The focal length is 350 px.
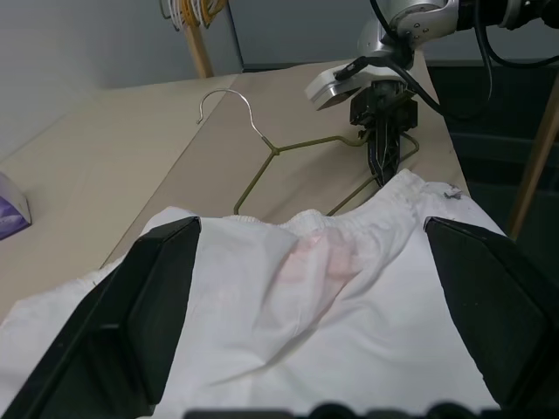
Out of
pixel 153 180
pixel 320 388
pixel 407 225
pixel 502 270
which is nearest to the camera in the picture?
pixel 502 270

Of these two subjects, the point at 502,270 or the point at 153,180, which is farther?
the point at 153,180

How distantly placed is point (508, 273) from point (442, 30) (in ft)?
1.163

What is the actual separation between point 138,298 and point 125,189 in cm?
46.0

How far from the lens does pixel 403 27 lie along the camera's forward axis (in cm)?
34.1

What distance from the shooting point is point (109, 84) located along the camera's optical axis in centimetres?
89.9

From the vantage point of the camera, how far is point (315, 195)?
1.293 feet

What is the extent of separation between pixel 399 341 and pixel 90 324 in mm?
229

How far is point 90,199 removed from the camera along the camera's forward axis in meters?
0.482

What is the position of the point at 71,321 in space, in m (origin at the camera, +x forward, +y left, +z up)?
(0.062, 0.037, -0.020)

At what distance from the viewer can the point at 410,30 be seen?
1.124 ft

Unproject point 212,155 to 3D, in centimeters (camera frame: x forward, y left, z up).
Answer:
(50.7, 9.5, 8.2)

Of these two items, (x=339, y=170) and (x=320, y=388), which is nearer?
(x=320, y=388)

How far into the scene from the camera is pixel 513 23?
1.070ft

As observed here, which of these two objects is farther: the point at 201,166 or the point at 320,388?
the point at 201,166

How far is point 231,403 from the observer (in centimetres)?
22.4

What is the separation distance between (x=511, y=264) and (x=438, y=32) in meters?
0.353

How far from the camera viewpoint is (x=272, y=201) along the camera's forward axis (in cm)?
40.0

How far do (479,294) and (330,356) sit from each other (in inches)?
7.20

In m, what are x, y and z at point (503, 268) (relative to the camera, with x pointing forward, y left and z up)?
(0.070, -0.046, -0.012)

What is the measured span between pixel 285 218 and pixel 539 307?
313 mm

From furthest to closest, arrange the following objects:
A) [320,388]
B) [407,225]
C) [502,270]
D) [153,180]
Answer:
[153,180]
[407,225]
[320,388]
[502,270]

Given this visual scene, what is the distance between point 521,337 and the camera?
64 mm
